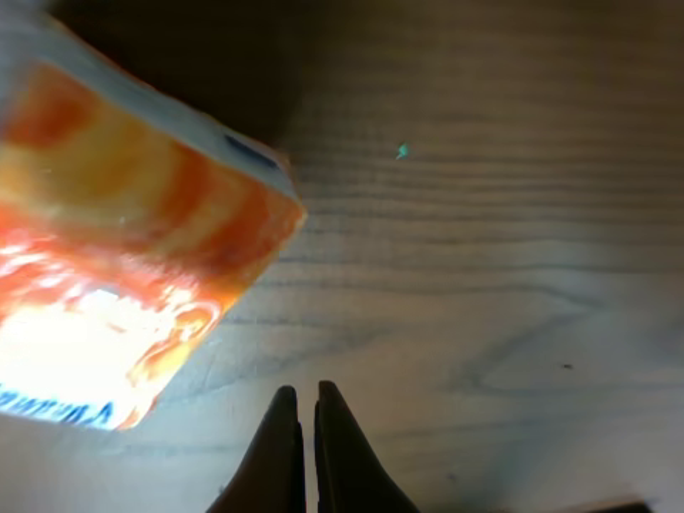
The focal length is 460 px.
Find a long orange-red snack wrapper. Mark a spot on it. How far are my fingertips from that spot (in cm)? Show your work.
Where the fingertips would meet: pixel (297, 424), depth ≈ 9.5 cm
Long orange-red snack wrapper: pixel (133, 214), depth ≈ 7.9 cm
Ahead = object depth − fingertip depth = 7.9 − 9.5 = -1.6 cm
Right of the fingertips ≈ -2.8 cm
Down from the fingertips ≈ -4.2 cm
Total distance = √(ahead² + right² + down²) = √((-1.6)² + (-2.8)² + (-4.2)²) = 5.3 cm
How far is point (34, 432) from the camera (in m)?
0.148
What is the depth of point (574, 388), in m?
0.208
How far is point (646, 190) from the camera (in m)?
0.145
